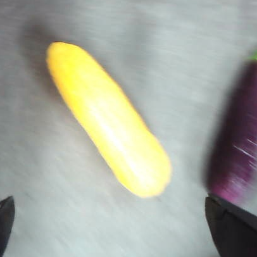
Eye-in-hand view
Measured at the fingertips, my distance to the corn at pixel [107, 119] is 9.0 centimetres.
